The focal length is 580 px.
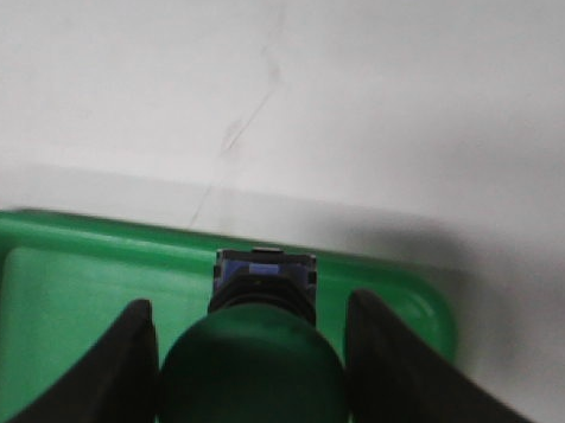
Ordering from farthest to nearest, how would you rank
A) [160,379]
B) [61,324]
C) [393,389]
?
[61,324] > [160,379] > [393,389]

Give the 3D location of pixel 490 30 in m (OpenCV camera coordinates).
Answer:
(0.100, -0.088, 0.287)

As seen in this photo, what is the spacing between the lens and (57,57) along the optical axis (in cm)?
30.6

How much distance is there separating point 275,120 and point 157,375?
0.673 ft

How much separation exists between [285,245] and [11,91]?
0.561 ft

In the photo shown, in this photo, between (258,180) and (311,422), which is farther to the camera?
(258,180)

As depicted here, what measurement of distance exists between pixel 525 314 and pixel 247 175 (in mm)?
149

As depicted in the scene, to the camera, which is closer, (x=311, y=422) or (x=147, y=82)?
(x=311, y=422)

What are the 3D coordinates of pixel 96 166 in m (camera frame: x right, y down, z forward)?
(-0.099, -0.024, 0.306)

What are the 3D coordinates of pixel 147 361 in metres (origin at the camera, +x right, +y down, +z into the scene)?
(-0.023, 0.025, 0.099)

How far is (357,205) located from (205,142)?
0.084 metres

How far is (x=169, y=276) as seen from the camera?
30.3 cm

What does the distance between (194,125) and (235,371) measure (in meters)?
0.206

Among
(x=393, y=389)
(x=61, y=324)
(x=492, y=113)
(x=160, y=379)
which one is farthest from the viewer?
(x=61, y=324)

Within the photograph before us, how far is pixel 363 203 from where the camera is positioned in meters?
0.293

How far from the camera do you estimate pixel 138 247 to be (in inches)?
10.94

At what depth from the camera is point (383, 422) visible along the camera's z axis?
0.302 ft

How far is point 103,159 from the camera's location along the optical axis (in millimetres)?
305

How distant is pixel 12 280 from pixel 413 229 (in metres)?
0.211

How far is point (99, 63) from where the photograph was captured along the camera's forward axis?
1.000 feet

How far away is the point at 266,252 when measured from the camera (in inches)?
6.54

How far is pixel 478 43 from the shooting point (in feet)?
0.944

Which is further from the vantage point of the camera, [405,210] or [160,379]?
[405,210]
